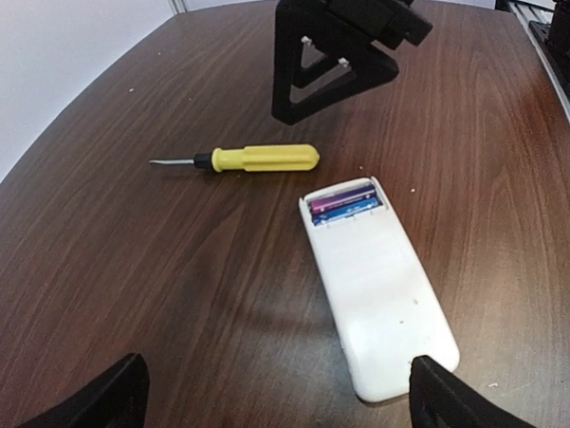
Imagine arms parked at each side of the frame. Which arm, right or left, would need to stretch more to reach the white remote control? left
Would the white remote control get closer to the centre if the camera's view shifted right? yes
